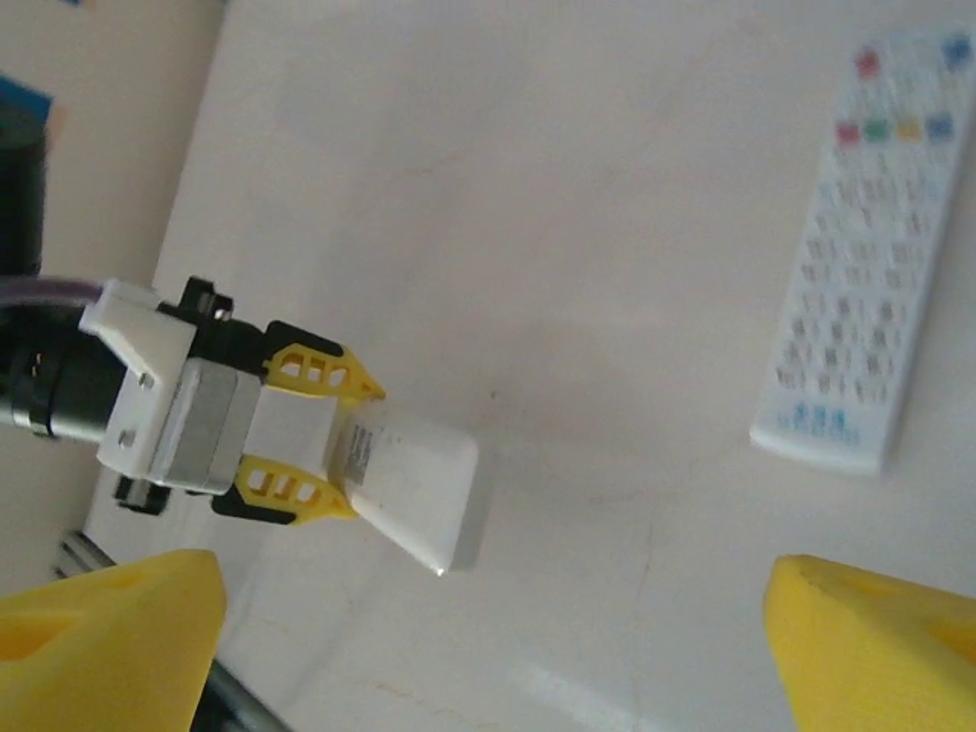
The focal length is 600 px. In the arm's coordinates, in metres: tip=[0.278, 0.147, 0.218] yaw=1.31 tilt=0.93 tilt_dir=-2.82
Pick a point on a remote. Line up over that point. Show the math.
Remote: pixel (895, 144)
Where the gripper would land: (779, 549)
Gap right in the image ≈ 0.065 m
Gap up in the image ≈ 0.156 m
Image right, in the arm's axes = (cos(yaw), sin(yaw)) = (cos(1.31), sin(1.31)) = (0.258, 0.966)
Image up, in the arm's axes = (-sin(yaw), cos(yaw)) = (-0.966, 0.258)
Move = gap right · image right + gap up · image up = 0.065 · (0.258, 0.966) + 0.156 · (-0.966, 0.258) = (-0.134, 0.103) m
Target = tip + move = (0.278, 0.147) + (-0.134, 0.103) = (0.144, 0.250) m
Distance to move = √((-0.134)² + 0.103²) = 0.169 m
Lined up before moving (within 0.02 m)? 0.169 ≥ 0.02, so no
